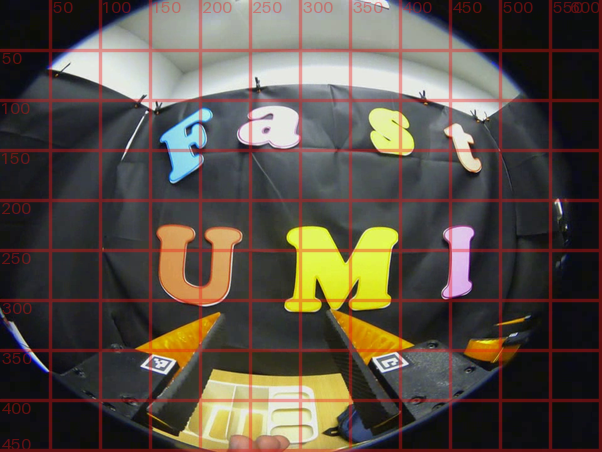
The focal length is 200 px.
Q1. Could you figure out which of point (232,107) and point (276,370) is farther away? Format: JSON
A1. {"value": "point (232,107)"}

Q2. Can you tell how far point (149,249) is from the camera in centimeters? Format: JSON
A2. {"value_cm": 53.3}

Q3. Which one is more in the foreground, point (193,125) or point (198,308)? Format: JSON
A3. {"value": "point (198,308)"}

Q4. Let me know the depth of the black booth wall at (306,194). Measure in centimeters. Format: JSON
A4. {"value_cm": 59.9}

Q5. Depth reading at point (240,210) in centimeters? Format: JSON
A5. {"value_cm": 59.7}

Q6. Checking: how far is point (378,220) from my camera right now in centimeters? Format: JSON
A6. {"value_cm": 57.5}

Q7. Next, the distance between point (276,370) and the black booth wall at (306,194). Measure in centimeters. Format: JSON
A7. {"value_cm": 68.0}

